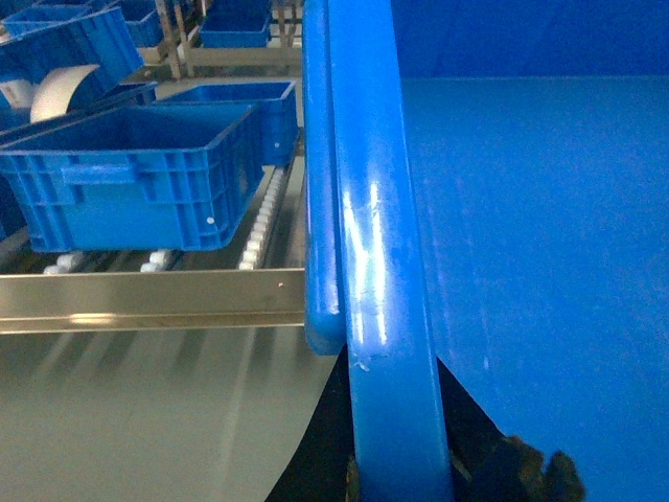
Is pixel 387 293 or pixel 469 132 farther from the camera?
pixel 469 132

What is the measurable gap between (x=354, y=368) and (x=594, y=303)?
8.49 inches

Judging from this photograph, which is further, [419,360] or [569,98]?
[569,98]

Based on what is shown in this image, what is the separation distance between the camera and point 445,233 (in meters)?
0.261

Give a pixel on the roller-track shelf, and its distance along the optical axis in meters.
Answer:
[261,220], 0.898 meters

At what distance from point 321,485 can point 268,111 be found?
100.6 cm

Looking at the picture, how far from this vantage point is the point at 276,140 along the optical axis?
3.305 ft

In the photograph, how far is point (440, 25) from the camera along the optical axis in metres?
0.280

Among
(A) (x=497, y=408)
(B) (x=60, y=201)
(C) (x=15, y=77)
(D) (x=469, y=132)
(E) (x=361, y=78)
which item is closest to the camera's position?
(E) (x=361, y=78)

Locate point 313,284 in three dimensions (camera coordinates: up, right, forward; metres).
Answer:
(-0.005, -0.007, 0.089)

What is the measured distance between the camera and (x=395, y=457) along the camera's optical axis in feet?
0.221

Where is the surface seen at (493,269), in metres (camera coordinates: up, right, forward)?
(-0.005, 0.087, 0.245)

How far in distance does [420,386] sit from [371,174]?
41 millimetres

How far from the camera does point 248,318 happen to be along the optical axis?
649 mm

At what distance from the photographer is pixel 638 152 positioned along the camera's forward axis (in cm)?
28.6

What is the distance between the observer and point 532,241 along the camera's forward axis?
249mm

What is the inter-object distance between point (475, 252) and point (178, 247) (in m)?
0.578

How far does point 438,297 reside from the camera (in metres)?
0.253
